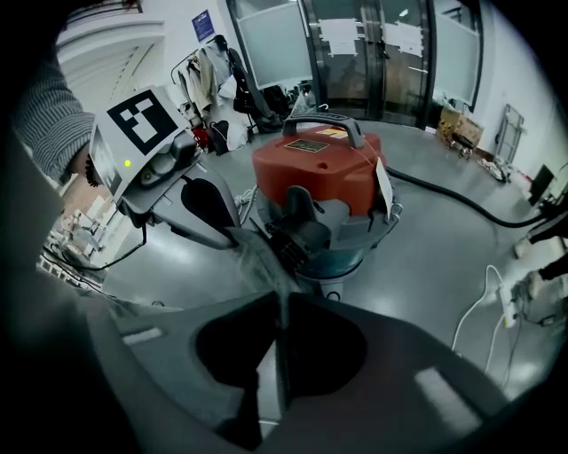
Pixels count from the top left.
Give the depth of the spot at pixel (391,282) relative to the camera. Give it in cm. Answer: 40.3 centimeters
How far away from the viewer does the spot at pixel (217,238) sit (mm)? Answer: 151 millimeters
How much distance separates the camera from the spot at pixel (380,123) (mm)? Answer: 1415 millimeters
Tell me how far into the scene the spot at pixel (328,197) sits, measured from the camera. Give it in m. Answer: 0.150 meters
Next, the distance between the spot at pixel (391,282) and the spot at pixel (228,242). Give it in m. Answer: 0.566 meters
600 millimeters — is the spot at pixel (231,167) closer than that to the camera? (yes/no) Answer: no
